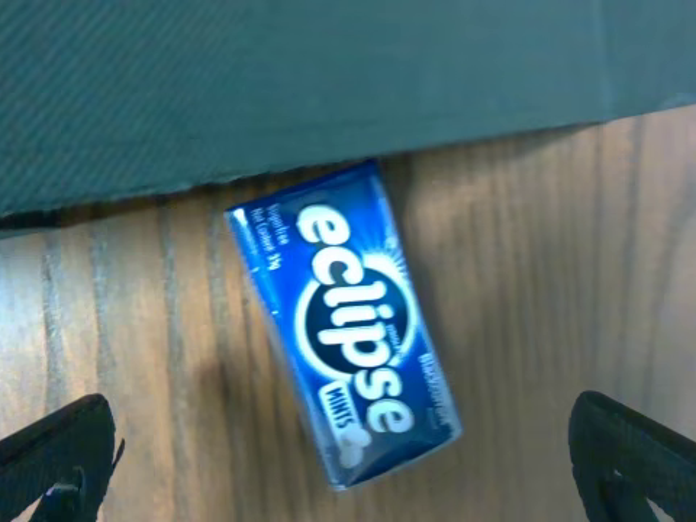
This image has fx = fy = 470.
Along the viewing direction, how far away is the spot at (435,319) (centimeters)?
Its depth is about 14.8 cm.
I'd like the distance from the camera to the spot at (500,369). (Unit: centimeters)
The camera is 15.6 cm from the spot at (500,369).
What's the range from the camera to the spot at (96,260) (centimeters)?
It's roughly 12.0 cm from the lens.
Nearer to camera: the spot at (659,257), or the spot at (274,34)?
The spot at (274,34), I think.
